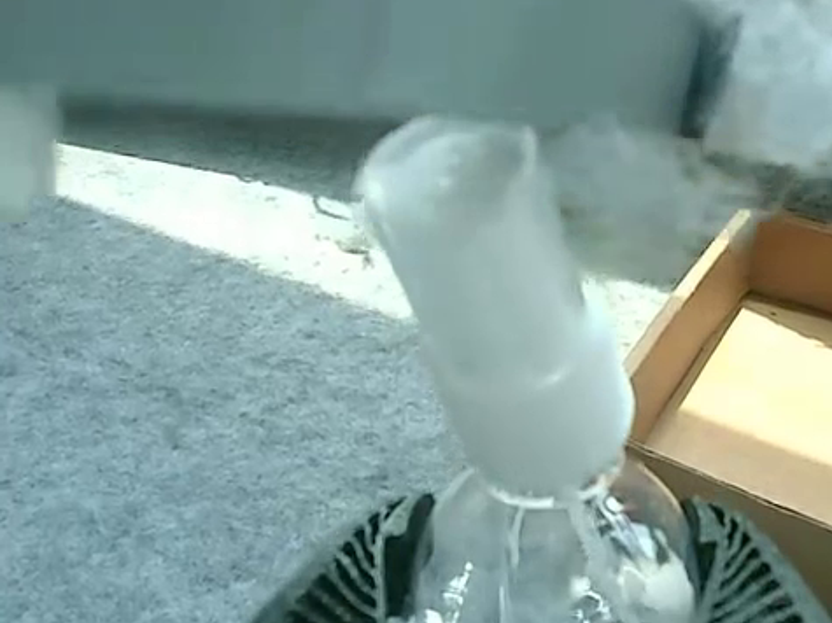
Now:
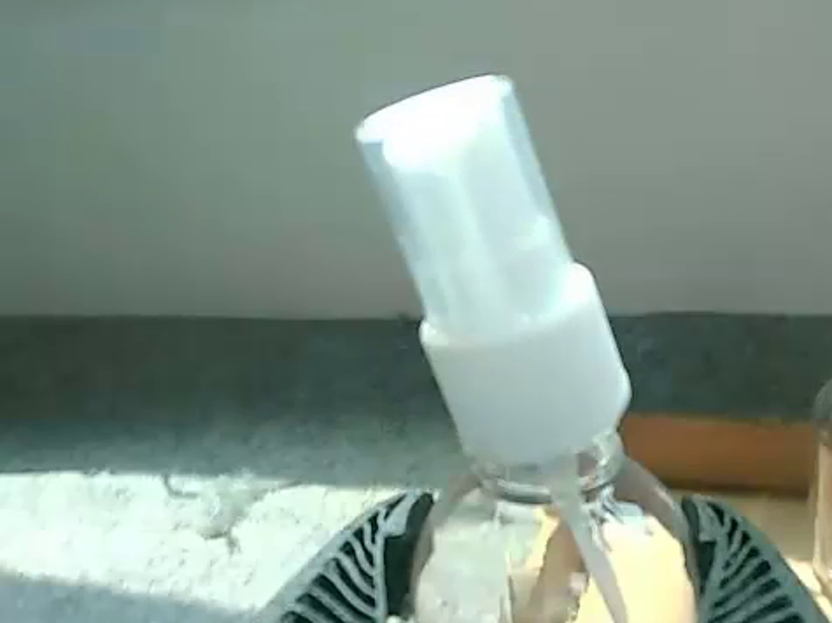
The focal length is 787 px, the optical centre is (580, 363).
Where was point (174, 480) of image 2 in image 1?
[322, 201]
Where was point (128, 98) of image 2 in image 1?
out of view
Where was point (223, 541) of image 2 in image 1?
[359, 257]
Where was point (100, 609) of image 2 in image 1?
[233, 280]
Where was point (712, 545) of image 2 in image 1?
on the gripper
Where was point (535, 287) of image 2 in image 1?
moved
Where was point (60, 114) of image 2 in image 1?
out of view
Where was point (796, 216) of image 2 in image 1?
out of view
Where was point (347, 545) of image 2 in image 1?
on the gripper
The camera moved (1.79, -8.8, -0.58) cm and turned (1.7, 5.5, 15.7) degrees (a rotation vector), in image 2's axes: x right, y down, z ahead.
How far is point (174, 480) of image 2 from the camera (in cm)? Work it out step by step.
Same point in image 1: (322, 201)
Lens distortion: small
Without the rotation = (322, 201) rotated by (-1.7, -5.5, -15.7) degrees = (205, 308)
Parallax in y = 308 − 480 = -172 px
Pixels from centre = 308 − 363 = -55 px
Depth = (focal length × move down − pixels from centre × move ahead) ÷ parallax = (787 × (-8.8) − (-55) × (-0.58)) ÷ (-172) = (-6925.6 − 31.9) ÷ (-172) = -6957.5 ÷ (-172) = 40.5 cm
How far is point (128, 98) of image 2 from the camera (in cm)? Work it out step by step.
Same point in image 1: out of view, so can't triangulate
Depth ≈ 43.4 cm
